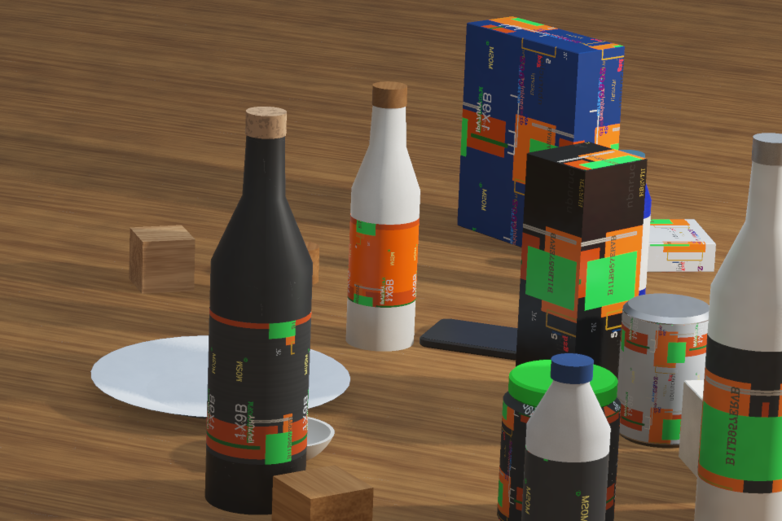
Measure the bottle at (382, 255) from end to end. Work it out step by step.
Actual size: about 23.6 cm
Edges: (379, 351), (390, 82)
Size in the image = sqrt((390 - 379)^2 + (351 - 82)^2) = 269 px
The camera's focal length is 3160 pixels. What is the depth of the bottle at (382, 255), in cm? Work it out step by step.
Distance from the camera = focal length * actual size / size in the image = 3160 * 23.6 / 269 = 277.2 cm
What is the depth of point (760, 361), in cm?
230.3
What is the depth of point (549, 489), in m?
2.220
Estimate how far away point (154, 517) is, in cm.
234.7
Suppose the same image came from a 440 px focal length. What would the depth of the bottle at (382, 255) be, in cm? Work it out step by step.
Distance from the camera = focal length * actual size / size in the image = 440 * 23.6 / 269 = 38.6 cm
